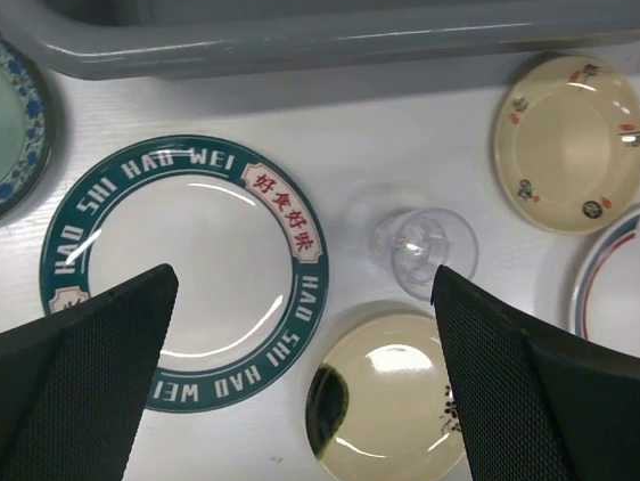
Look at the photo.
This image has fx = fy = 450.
[request] To get the saucer at (199, 204) out of the picture by the shortest sideways route, do I slide it right or left?
(A) right
(B) left
[reply] B
[request] To centre the saucer at (199, 204) by trimming the frame, which side should I trim, right or left?
(A) right
(B) left
[reply] A
